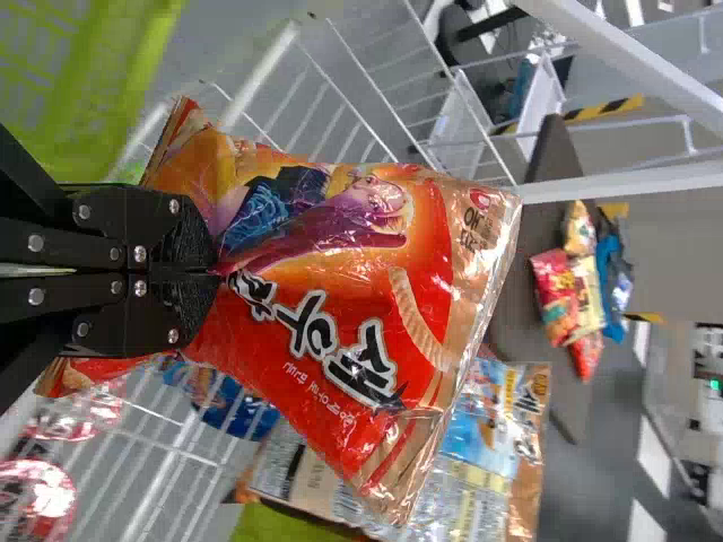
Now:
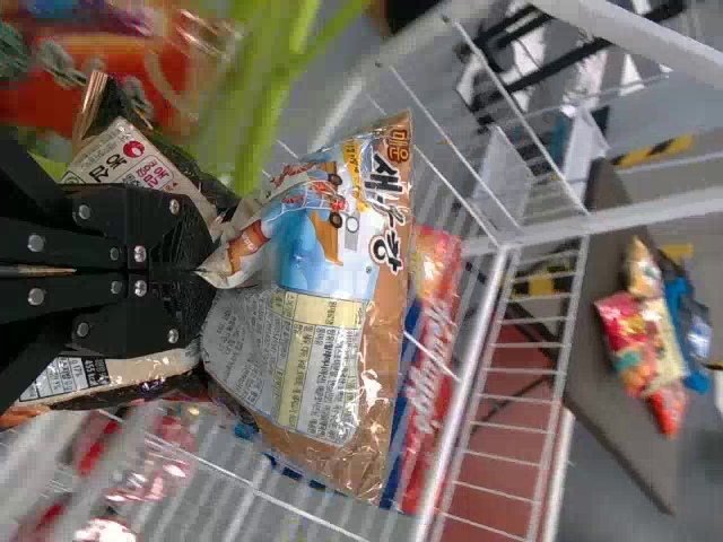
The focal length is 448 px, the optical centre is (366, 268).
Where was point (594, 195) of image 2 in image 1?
[542, 152]
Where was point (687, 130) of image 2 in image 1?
[640, 90]
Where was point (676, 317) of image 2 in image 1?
[602, 274]
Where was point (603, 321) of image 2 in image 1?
[536, 276]
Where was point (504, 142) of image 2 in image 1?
[466, 88]
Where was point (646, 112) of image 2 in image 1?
[606, 67]
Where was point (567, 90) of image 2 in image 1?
[535, 35]
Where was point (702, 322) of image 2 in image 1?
[626, 279]
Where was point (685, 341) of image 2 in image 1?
[608, 296]
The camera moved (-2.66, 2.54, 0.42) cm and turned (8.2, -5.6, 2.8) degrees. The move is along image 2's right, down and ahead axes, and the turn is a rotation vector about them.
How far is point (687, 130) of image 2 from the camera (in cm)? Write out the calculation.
Match in image 1: (640, 90)
Lens distortion: small
Corrected for the turn = (640, 90) rotated by (-8.2, 5.6, -2.8) degrees = (681, 138)
Parallax in y = 138 - 130 = 8 px, too small to triangulate
Estimated depth ≈ 186.2 cm
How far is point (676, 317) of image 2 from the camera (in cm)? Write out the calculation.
Match in image 1: (602, 274)
Lens distortion: small
Corrected for the turn = (602, 274) rotated by (-8.2, 5.6, -2.8) degrees = (666, 327)
Parallax in x = 666 - 676 = -10 px
Pixels from centre = 666 - 366 = 300 px
Depth = (focal length × move right - pixels from centre × move ahead) / parallax = (448 × (-2.66) - 300 × 0.42) / (-10) = (-1191.68 - 126) / (-10) = -1317.68 / (-10) = 131.8 cm
